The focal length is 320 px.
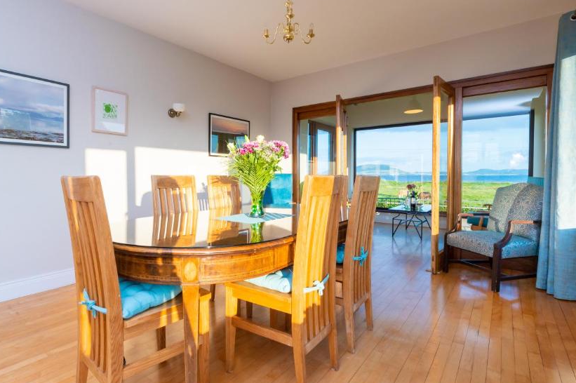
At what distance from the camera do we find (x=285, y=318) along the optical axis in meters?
2.34

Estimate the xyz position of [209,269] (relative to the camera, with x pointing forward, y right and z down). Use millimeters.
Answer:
(1395, -348, 341)

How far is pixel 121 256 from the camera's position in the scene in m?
1.41

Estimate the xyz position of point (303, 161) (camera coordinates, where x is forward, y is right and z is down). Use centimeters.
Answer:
(546, 24, -51)

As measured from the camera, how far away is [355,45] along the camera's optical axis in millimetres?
4123

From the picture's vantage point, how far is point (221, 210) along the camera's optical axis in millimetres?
2739

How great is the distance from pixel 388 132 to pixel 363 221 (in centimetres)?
573

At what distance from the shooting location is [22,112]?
2594 millimetres

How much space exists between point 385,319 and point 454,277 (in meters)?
1.49

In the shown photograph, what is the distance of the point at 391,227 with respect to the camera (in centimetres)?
675

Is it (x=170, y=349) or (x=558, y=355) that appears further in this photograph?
(x=558, y=355)

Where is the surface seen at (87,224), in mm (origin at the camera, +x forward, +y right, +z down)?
(1232, -809, 130)

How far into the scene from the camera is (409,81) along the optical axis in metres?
4.36

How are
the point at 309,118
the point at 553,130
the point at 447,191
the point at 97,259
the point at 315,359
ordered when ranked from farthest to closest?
the point at 309,118 > the point at 447,191 > the point at 553,130 > the point at 315,359 > the point at 97,259

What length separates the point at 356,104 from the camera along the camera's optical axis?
16.1ft

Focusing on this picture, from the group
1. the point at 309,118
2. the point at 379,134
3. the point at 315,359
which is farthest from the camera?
the point at 379,134

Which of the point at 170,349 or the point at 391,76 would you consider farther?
the point at 391,76

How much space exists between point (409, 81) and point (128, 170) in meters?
3.70

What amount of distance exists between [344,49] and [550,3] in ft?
6.64

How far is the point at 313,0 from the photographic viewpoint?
3009mm

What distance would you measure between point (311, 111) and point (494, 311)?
3627 millimetres

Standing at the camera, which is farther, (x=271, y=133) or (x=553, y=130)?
(x=271, y=133)

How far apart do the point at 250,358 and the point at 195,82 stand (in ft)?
11.5
